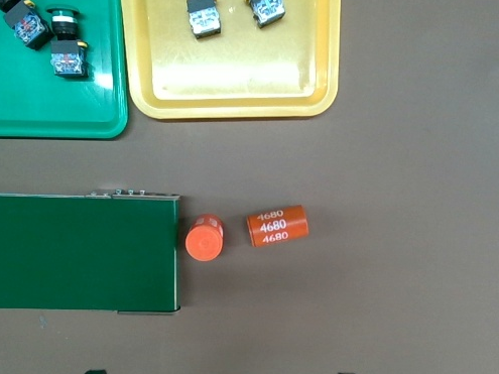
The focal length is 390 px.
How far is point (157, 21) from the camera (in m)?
0.494
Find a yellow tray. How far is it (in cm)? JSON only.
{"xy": [276, 70], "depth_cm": 51.6}
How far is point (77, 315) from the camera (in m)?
0.591
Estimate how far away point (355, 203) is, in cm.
56.8
